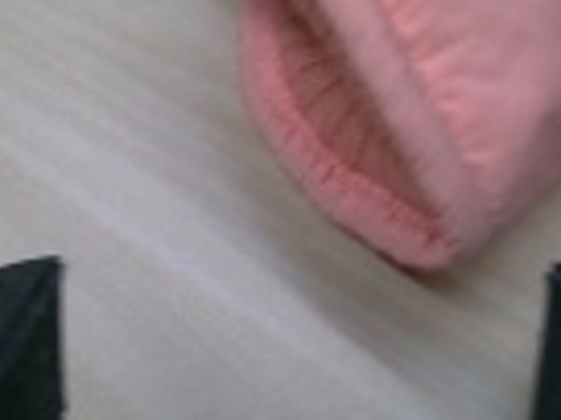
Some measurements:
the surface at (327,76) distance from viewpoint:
176 millimetres
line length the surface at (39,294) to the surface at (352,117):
92 millimetres
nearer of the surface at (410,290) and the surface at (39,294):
The surface at (39,294)
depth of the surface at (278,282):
166 millimetres
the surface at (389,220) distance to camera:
162 millimetres
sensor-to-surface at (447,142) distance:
139 millimetres
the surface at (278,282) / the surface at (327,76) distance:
41 millimetres
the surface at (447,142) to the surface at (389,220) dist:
26 millimetres
